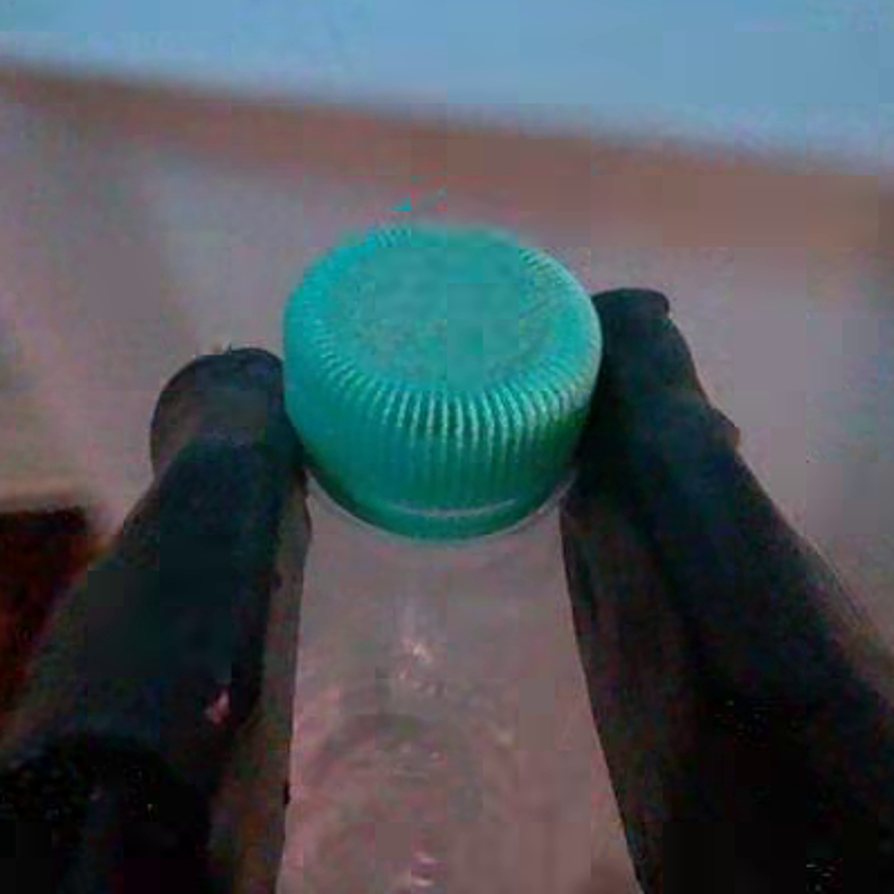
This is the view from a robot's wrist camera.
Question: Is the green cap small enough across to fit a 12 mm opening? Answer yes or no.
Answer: no

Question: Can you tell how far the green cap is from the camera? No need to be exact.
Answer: 81 mm

